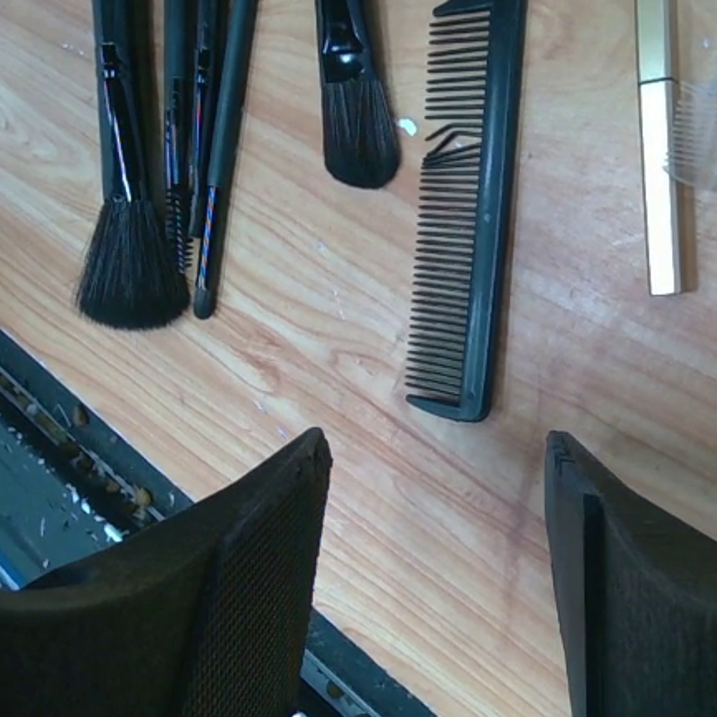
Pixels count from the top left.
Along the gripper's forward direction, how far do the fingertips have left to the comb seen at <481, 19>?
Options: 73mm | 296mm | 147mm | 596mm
73mm

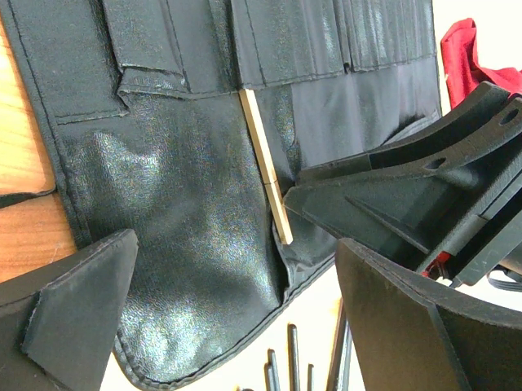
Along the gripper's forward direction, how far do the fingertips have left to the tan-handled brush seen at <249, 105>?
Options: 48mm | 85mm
85mm

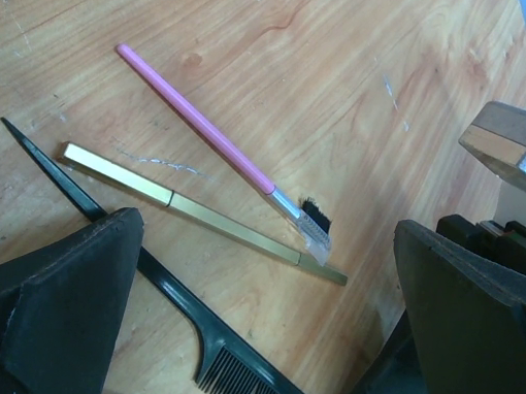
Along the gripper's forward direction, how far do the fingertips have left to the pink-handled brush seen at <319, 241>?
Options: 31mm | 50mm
31mm

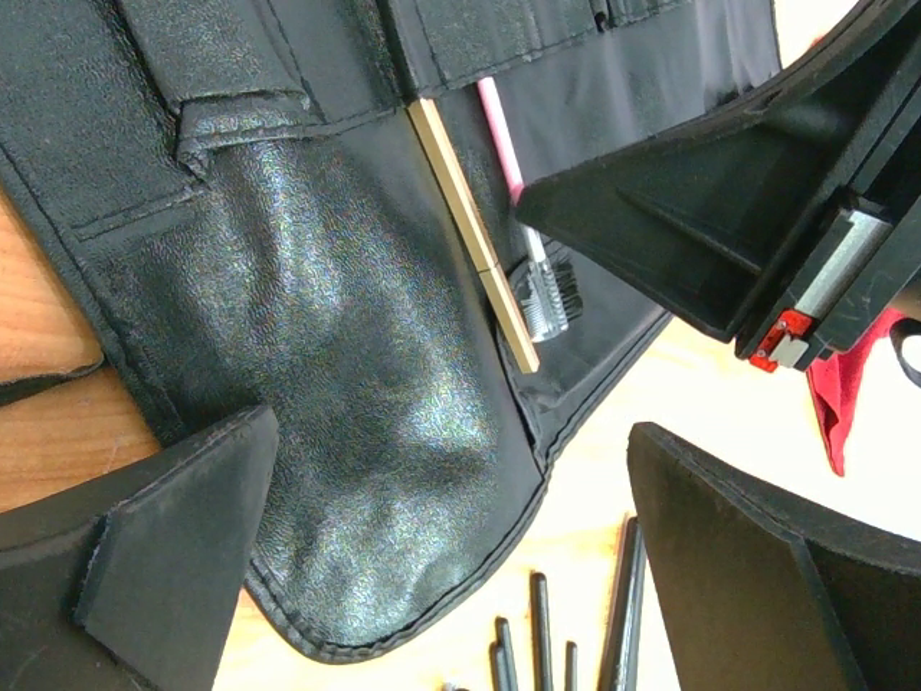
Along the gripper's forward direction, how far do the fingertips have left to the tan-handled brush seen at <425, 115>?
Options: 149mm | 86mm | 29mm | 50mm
86mm

